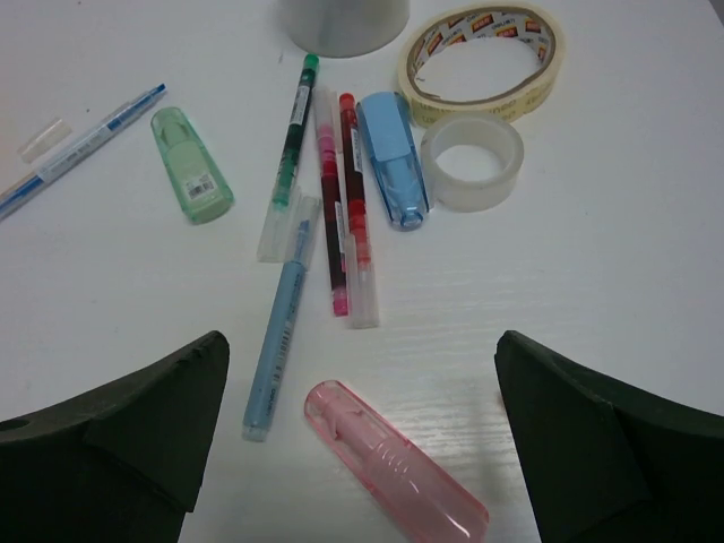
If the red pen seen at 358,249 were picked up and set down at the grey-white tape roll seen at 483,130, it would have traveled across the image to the right.
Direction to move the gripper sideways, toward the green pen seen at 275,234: left.
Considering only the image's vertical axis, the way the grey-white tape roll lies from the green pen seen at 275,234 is up.
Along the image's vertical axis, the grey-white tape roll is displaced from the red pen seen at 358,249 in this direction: up.
